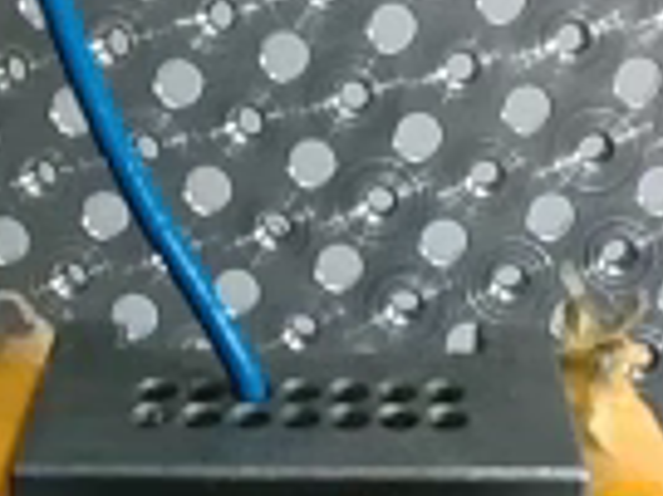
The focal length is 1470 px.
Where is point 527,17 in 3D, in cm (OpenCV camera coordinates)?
(3.5, -4.1, 26.2)

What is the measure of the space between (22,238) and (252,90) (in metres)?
0.052

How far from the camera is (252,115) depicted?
0.270 m

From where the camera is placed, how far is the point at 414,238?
0.271m

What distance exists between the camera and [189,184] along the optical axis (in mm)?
272

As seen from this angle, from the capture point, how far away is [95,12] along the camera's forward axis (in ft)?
0.879

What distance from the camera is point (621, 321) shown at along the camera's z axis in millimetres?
271

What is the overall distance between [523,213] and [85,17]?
3.43 inches

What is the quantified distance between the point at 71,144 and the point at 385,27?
0.062m

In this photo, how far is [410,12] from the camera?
263 mm

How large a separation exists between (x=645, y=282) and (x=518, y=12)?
0.054m

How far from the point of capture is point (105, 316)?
0.280 meters

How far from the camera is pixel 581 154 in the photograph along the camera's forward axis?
0.875ft

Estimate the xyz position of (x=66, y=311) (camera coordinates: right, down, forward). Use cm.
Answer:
(-5.1, 1.2, 27.9)
